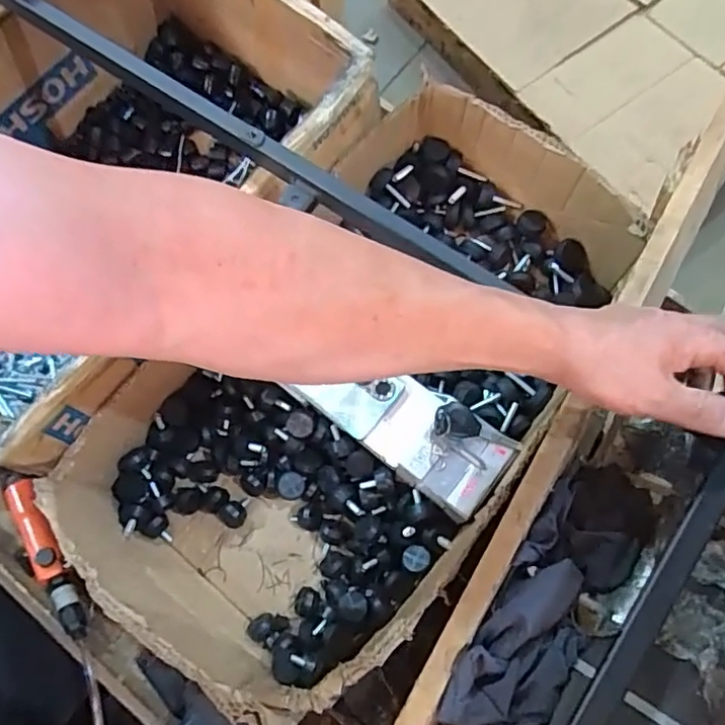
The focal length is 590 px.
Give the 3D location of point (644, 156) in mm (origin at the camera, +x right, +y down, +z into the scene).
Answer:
(631, -459, 1341)

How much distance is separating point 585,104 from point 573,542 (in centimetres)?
129.7

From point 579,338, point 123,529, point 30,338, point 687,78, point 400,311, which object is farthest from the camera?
point 687,78

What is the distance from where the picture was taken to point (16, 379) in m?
0.604

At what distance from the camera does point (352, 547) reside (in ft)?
1.939

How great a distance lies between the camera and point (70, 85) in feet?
2.403

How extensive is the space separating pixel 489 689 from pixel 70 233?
40.0 cm

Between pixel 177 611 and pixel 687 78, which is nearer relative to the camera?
pixel 177 611

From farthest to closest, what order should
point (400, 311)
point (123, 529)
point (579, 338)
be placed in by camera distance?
1. point (123, 529)
2. point (579, 338)
3. point (400, 311)

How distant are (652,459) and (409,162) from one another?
0.416m

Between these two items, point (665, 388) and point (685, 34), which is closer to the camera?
point (665, 388)

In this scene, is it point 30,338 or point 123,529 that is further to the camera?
point 123,529

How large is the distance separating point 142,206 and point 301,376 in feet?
0.417

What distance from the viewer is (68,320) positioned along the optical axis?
26.0cm

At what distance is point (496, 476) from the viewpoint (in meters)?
0.530

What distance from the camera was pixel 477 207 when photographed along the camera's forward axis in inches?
27.00

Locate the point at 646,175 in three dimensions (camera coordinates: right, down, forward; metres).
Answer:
(0.648, -0.424, 1.365)

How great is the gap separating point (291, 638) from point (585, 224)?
52.1 cm

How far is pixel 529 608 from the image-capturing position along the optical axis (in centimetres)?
42.5

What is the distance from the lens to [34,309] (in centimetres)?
24.4

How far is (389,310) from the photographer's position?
33.7 cm

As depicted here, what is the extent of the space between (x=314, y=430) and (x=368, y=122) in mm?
325

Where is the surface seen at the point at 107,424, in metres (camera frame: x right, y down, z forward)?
(-0.238, 0.059, 0.558)
